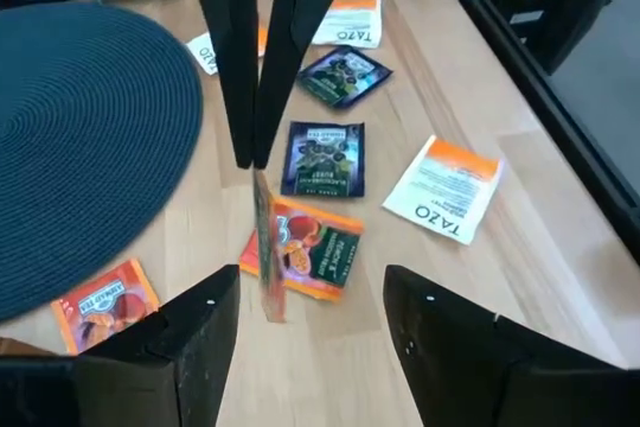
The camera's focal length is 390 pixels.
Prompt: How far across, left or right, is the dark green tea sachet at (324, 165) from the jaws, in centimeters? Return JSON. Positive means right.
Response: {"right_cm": 3.2}

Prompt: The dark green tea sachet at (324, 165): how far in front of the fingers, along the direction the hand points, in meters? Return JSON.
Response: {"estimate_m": 0.209}

